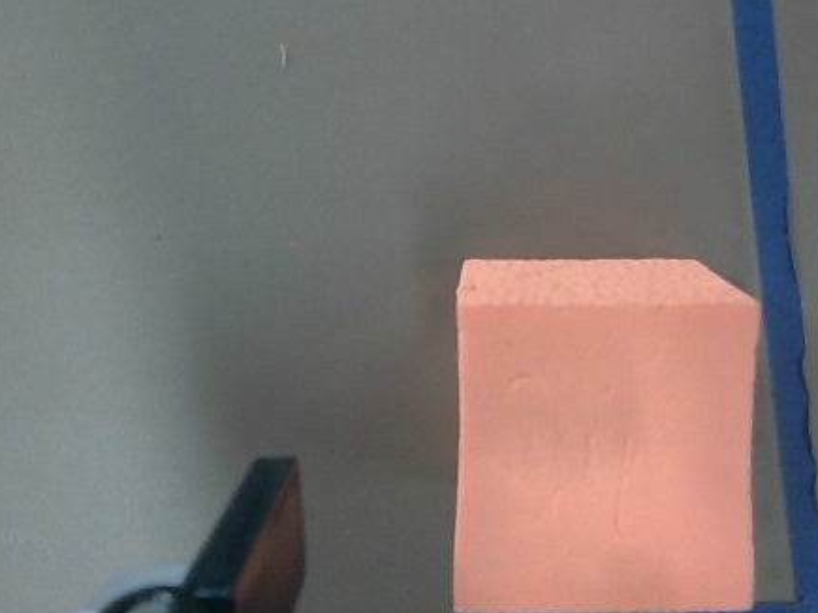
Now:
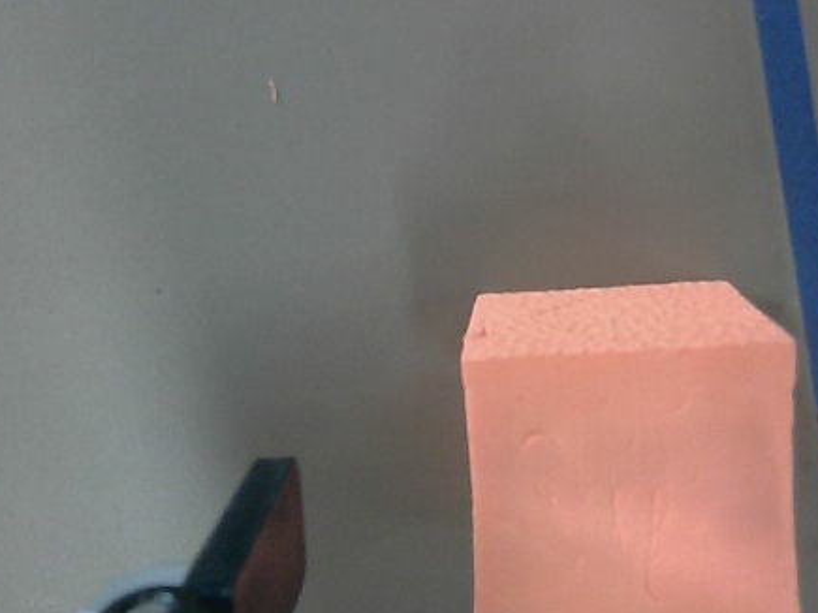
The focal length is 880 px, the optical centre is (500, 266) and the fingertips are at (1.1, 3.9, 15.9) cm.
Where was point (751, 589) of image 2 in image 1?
[710, 530]
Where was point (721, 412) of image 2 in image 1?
[690, 366]
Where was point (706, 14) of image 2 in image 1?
[688, 15]
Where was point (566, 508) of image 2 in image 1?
[546, 448]
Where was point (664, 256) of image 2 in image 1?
[639, 235]
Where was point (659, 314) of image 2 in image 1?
[635, 280]
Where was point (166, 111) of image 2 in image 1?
[177, 71]
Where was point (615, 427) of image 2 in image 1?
[594, 375]
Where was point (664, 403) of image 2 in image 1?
[640, 355]
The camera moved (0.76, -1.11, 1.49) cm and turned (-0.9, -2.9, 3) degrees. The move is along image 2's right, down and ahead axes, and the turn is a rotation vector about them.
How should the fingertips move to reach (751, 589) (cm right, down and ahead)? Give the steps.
Same point in image 1: (710, 530)
Lens distortion: small
Corrected for the turn = (710, 530) rotated by (0.9, 2.9, -3) degrees = (770, 506)
Parallax in y = 506 − 589 = -83 px
Pixels from centre = 506 − 266 = 240 px
Depth = (focal length × move down − pixels from centre × move ahead) ÷ parallax = (880 × (-1.11) − 240 × 1.49) ÷ (-83) = (-976.8 − 357.6) ÷ (-83) = -1334.4 ÷ (-83) = 16.1 cm
Right of the camera = (x − centre x) × depth ÷ focal length = (751 − 500) × 16.1 ÷ 880 = 4.6 cm
Down from the camera = (y − centre y) × depth ÷ focal length = (589 − 266) × 16.1 ÷ 880 = 5.9 cm
From the fingertips = (right, down, depth) − fingertips = (4.6, 5.9, 16.1) − (1.1, 3.9, 15.9) = (3.5, 2.0, 0.2) cm
Between the fingers? no
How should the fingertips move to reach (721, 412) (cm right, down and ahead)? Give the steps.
Same point in image 1: (690, 366)
Lens distortion: small
Corrected for the turn = (690, 366) rotated by (0.9, 2.9, -3) degrees = (742, 342)
Parallax in y = 342 − 412 = -70 px
Pixels from centre = 342 − 266 = 76 px
Depth = (focal length × move down − pixels from centre × move ahead) ÷ parallax = (880 × (-1.11) − 76 × 1.49) ÷ (-70) = (-976.8 − 113.24) ÷ (-70) = -1090.04 ÷ (-70) = 15.6 cm
Right of the camera = (x − centre x) × depth ÷ focal length = (721 − 500) × 15.6 ÷ 880 = 3.9 cm
Down from the camera = (y − centre y) × depth ÷ focal length = (412 − 266) × 15.6 ÷ 880 = 2.6 cm
From the fingertips = (right, down, depth) − fingertips = (3.9, 2.6, 15.6) − (1.1, 3.9, 15.9) = (2.8, -1.3, -0.3) cm
Between the fingers? maybe
